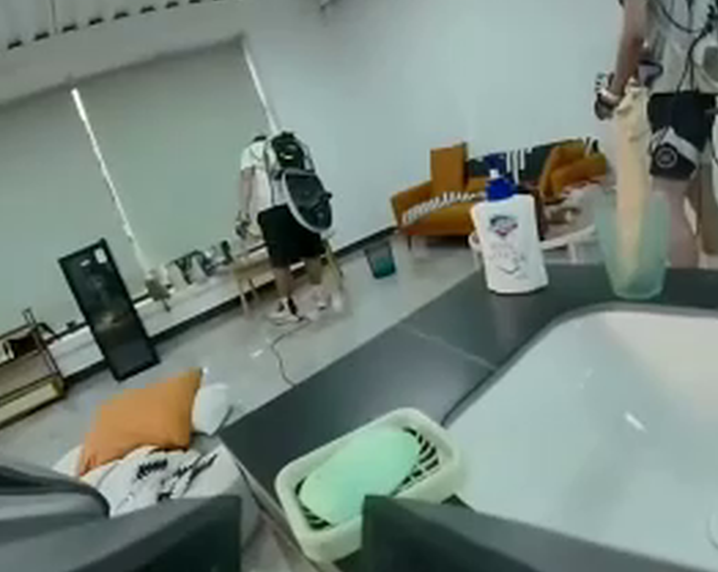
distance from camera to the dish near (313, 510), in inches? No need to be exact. Approximately 10 in.
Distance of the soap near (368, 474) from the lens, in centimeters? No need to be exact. Approximately 24 cm.
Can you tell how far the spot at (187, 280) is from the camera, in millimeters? Approximately 3447 mm.
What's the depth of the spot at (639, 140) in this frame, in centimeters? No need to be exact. Approximately 32 cm.
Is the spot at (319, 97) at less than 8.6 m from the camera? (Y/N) Y.
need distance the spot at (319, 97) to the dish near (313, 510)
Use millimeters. Approximately 4269 mm.
